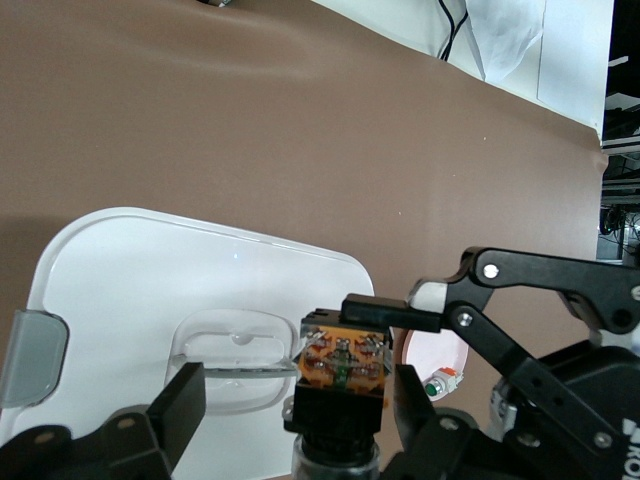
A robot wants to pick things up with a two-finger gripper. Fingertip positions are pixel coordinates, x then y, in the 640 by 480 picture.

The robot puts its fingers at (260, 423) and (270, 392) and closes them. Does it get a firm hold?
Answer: No

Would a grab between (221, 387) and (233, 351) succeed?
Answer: Yes

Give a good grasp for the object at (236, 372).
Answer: [[245, 389], [253, 357]]

